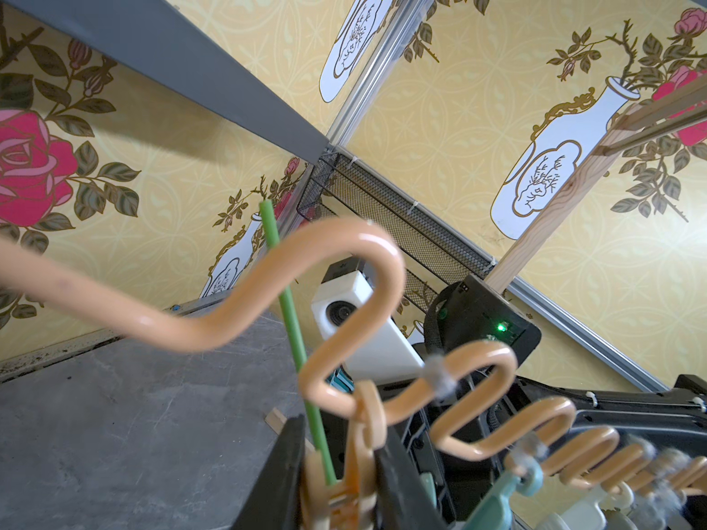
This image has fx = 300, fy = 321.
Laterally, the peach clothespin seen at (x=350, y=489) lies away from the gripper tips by 0.4 centimetres to the right.
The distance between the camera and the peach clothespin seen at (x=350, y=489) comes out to 7.8 centimetres.
